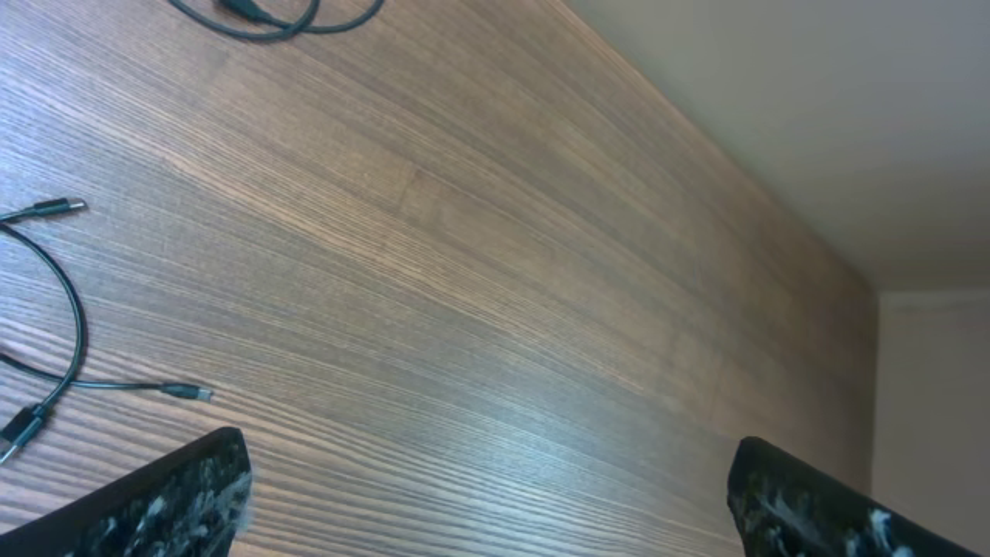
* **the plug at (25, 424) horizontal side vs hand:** Left.
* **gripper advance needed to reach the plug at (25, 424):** 14.7 cm.
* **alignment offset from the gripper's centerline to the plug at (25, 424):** Left: 26.8 cm / down: 12.7 cm.
